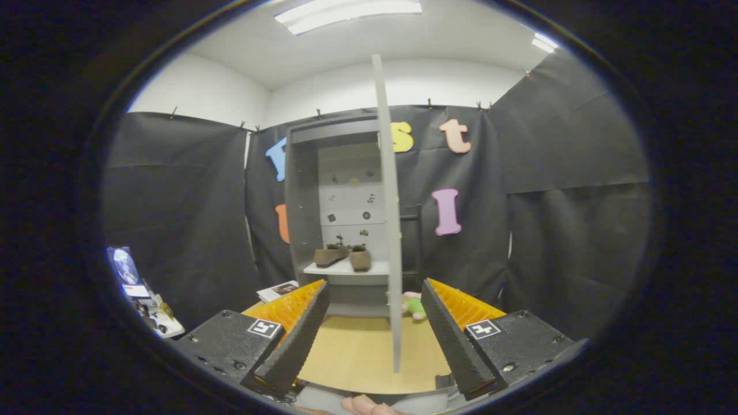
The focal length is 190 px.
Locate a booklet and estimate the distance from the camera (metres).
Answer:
(278,291), 0.865 metres

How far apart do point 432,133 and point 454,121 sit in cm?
20.1

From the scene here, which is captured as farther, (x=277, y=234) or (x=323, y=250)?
(x=277, y=234)

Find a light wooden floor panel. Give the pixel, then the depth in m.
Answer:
(357,351), 0.502 m

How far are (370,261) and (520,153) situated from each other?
1.072 meters

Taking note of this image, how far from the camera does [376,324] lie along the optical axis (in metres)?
0.689

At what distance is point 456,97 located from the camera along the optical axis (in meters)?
1.173

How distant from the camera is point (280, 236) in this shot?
115.7cm

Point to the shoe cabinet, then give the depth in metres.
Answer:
(340, 219), 0.906 metres

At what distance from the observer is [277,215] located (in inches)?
45.82

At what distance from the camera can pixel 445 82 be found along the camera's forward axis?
1.193 metres

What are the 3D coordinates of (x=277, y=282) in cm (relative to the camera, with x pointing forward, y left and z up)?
(117.1, 71.2, -56.3)

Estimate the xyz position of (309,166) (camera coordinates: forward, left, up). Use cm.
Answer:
(81.2, 29.8, 25.5)

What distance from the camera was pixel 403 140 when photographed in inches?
42.79

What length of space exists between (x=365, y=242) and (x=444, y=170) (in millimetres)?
680

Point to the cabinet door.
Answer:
[390,230]

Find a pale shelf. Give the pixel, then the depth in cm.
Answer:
[346,268], 67.7 cm

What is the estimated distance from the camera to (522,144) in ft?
2.527

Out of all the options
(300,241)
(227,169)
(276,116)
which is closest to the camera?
(300,241)

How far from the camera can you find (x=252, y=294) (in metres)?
1.063

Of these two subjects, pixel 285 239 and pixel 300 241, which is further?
pixel 285 239

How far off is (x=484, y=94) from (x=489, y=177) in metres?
1.008
